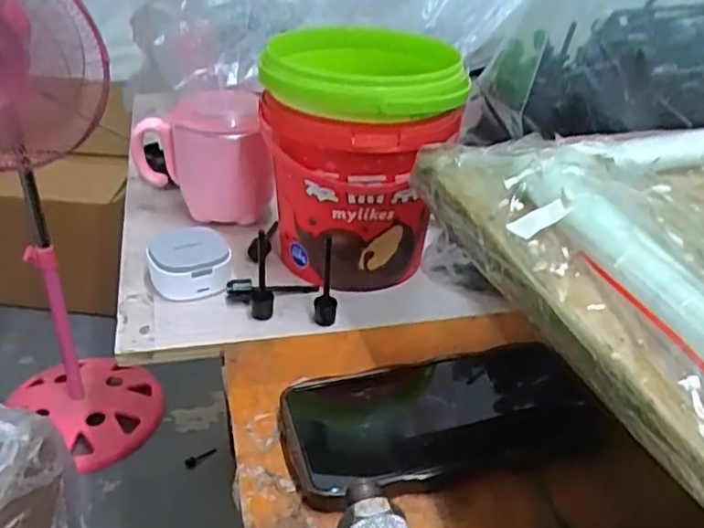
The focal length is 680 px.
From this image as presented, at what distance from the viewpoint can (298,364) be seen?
1.298ft

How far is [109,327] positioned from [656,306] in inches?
60.73

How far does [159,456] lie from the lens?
49.04 inches

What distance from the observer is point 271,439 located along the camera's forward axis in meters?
0.35

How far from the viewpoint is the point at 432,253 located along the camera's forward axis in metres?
0.50

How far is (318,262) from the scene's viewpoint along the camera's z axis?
1.526 feet

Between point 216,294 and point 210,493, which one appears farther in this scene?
point 210,493

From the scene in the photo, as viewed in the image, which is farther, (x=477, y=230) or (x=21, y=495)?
(x=21, y=495)

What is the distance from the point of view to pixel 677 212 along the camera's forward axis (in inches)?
11.11

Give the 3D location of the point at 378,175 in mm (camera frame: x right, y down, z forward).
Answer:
(16, -55, 422)

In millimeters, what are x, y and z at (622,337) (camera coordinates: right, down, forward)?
(87, 24, 218)

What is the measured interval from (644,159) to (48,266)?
1.09 m

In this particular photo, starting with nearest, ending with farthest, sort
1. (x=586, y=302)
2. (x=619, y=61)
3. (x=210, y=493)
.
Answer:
(x=586, y=302)
(x=619, y=61)
(x=210, y=493)

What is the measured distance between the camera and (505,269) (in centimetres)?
27.1

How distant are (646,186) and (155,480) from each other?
110.9 centimetres

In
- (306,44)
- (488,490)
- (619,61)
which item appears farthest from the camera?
(306,44)

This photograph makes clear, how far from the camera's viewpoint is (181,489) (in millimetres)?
1200

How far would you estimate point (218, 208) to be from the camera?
567 mm

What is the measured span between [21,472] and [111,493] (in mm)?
604

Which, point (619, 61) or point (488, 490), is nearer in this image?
point (488, 490)

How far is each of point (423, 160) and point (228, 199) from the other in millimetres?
246

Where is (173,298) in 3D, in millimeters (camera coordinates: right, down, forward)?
(-120, 23, 455)

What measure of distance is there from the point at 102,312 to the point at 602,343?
1501mm
